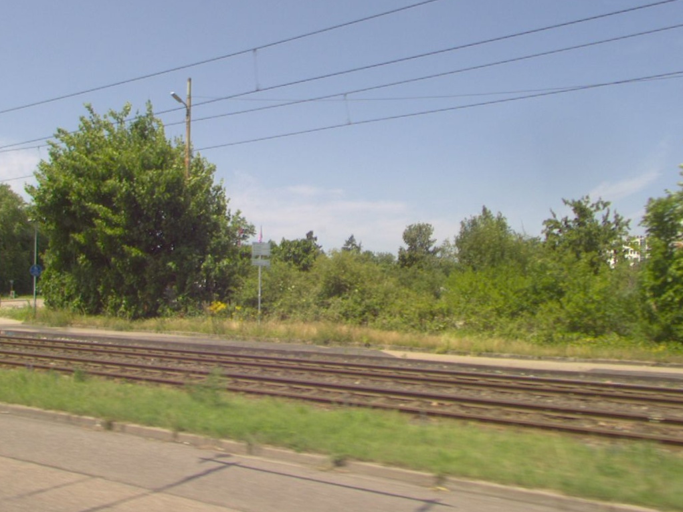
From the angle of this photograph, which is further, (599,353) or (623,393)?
(599,353)

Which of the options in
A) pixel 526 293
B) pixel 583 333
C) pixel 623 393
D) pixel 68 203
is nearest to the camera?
pixel 623 393

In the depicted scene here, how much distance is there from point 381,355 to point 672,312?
27.3ft

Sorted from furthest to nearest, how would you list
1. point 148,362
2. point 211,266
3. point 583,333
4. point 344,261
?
1. point 211,266
2. point 344,261
3. point 583,333
4. point 148,362

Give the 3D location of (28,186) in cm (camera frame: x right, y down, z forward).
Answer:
(-1697, -365, 3413)

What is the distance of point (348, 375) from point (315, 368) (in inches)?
32.3

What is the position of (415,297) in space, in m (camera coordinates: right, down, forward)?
(2.70, 1.51, 24.98)

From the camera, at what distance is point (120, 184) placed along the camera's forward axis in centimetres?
2835

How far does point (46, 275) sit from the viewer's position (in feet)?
114

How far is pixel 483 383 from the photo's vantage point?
45.7ft

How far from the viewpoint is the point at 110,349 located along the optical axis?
58.8ft

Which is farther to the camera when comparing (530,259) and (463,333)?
(530,259)

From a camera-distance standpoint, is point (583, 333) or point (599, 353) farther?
point (583, 333)

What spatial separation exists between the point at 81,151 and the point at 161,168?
4.86 meters

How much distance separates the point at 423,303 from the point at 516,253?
14.4 ft

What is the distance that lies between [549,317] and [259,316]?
11.1 metres

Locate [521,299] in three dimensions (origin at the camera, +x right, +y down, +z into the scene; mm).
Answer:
(6204, 1498, 23754)

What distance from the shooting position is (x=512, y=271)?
2477 cm

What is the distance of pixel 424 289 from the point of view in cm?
2690

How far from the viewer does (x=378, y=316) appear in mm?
25363

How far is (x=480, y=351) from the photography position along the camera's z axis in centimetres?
2114

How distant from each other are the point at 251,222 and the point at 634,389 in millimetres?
20784

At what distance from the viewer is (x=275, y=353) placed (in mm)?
18198
